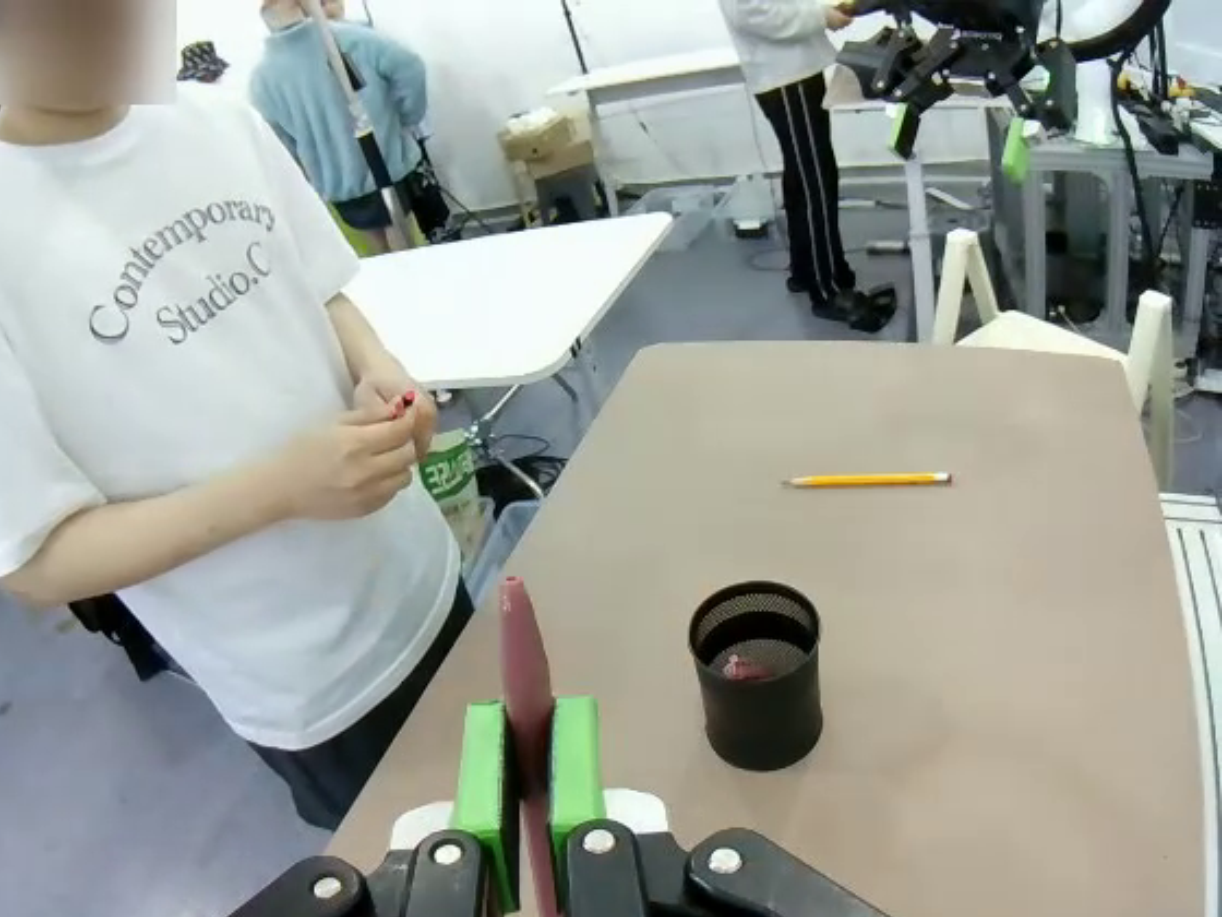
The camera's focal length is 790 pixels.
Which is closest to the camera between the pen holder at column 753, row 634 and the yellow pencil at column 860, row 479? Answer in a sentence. Looking at the pen holder at column 753, row 634 and the yellow pencil at column 860, row 479, what sits nearer the lens is the pen holder.
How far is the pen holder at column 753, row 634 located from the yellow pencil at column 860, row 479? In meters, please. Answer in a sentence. From the pen holder at column 753, row 634 to the yellow pencil at column 860, row 479 it is 0.26 m.
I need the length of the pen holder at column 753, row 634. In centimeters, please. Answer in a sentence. Physically, the pen holder at column 753, row 634 is about 13 cm in length.
